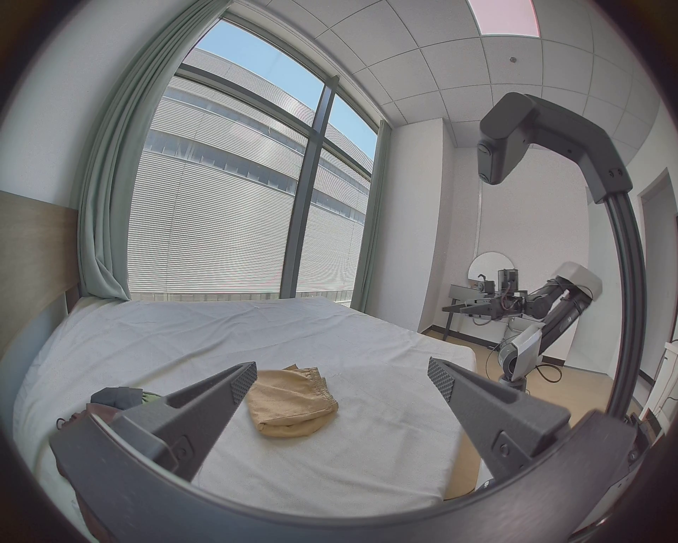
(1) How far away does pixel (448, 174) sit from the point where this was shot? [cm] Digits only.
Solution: 211.7
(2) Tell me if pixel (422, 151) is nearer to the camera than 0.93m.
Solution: No.
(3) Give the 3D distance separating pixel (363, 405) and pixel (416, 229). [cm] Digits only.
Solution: 201.8
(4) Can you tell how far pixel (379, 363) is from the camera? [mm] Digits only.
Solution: 742
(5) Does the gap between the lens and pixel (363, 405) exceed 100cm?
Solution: No.
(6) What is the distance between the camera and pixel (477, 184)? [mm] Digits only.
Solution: 2146
